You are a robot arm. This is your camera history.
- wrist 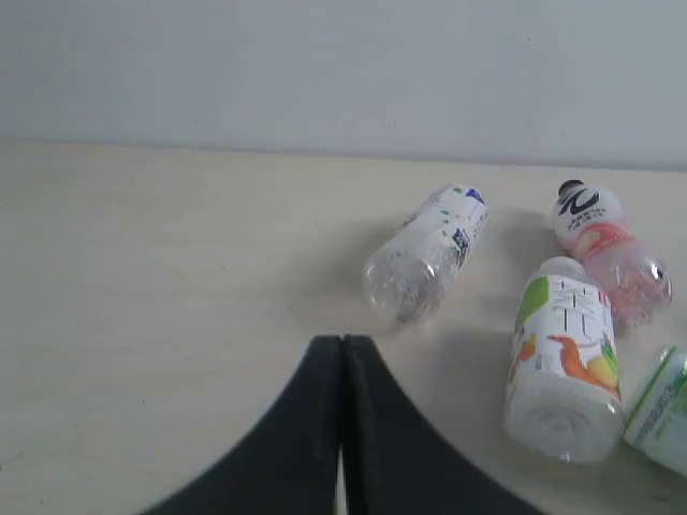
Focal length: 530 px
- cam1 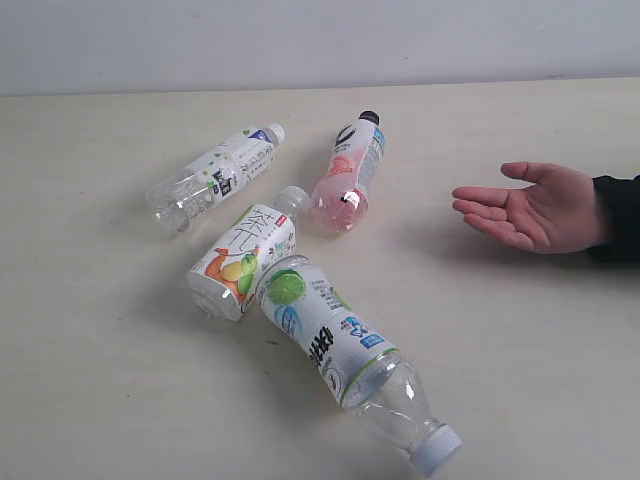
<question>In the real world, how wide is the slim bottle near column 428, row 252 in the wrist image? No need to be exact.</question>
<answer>6 centimetres.</answer>
